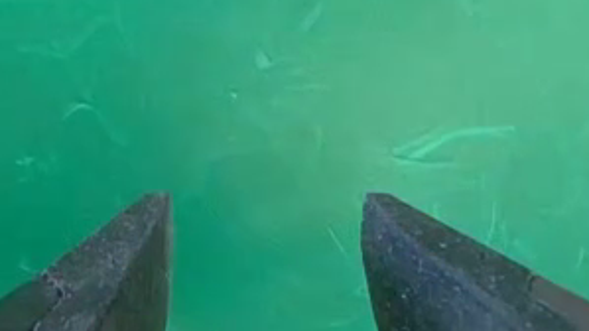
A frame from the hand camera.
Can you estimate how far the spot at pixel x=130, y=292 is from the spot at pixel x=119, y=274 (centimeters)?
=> 0.3cm
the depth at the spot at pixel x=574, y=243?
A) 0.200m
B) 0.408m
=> A) 0.200m
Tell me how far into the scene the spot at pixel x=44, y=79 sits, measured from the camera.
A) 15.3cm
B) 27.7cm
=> A) 15.3cm
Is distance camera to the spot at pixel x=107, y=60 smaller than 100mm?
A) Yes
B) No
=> B) No
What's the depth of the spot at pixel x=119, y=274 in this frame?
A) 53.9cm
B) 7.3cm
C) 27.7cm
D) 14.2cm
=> B) 7.3cm
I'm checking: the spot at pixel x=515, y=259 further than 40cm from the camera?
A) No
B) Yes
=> A) No
